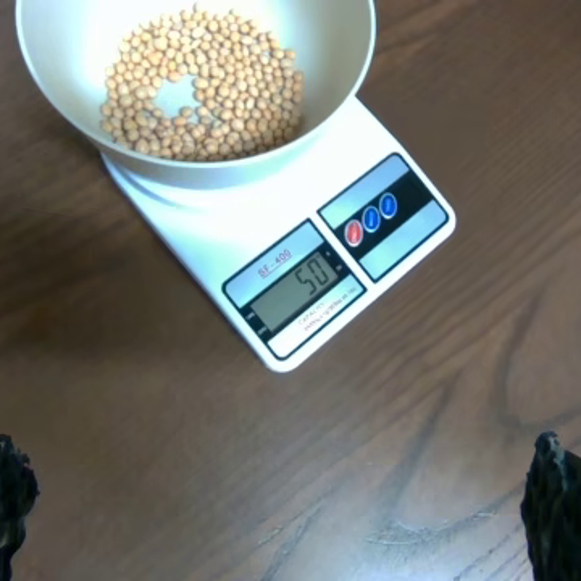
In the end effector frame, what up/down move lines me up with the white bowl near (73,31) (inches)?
2.9 inches up
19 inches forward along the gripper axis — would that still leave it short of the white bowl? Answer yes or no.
no
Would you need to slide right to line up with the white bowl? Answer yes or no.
no
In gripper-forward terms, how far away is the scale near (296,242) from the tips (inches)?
roughly 8.5 inches
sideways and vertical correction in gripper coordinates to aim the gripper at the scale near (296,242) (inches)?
0.3 inches right; 1.4 inches down
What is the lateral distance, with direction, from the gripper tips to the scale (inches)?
0.3 inches right
